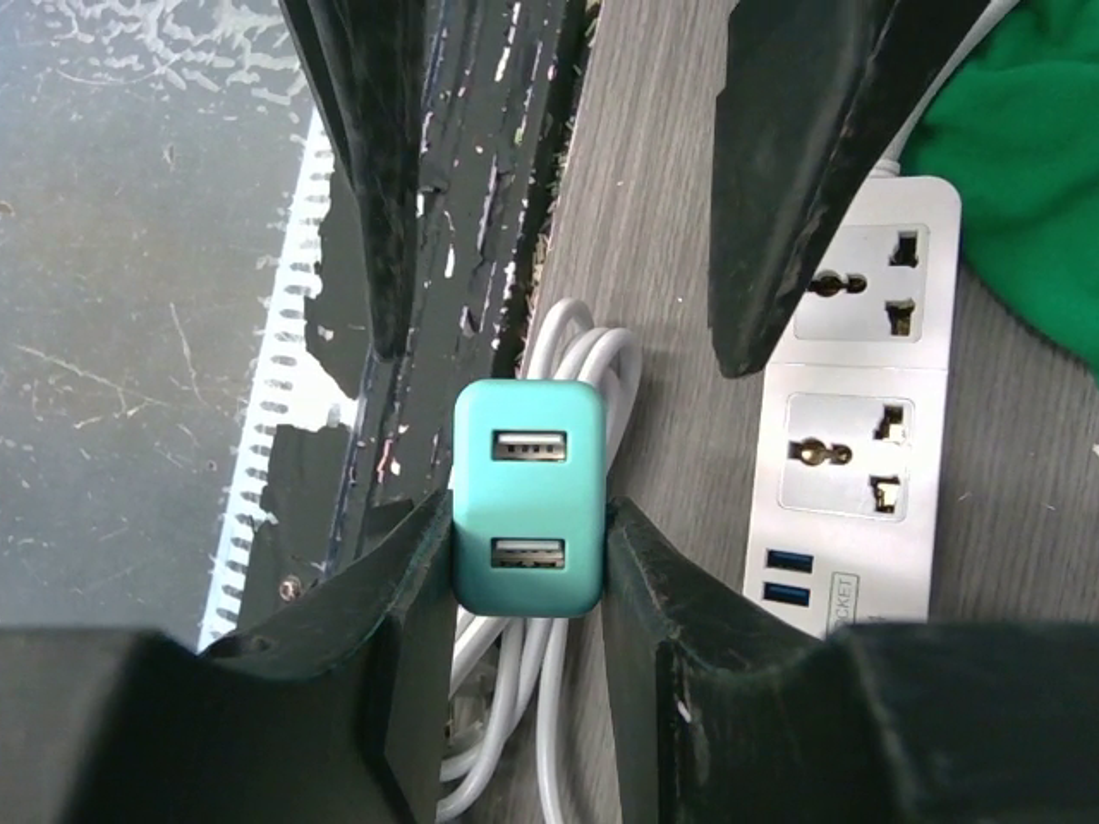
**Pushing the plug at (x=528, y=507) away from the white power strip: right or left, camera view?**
Left.

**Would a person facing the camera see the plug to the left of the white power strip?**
No.

